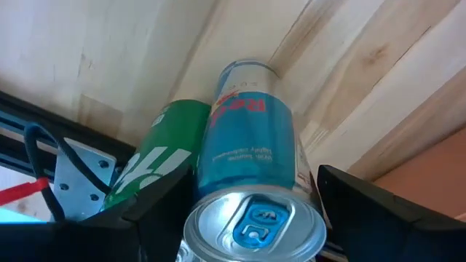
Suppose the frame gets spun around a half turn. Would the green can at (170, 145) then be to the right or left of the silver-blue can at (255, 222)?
right
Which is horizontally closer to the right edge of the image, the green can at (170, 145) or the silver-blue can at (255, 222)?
the silver-blue can
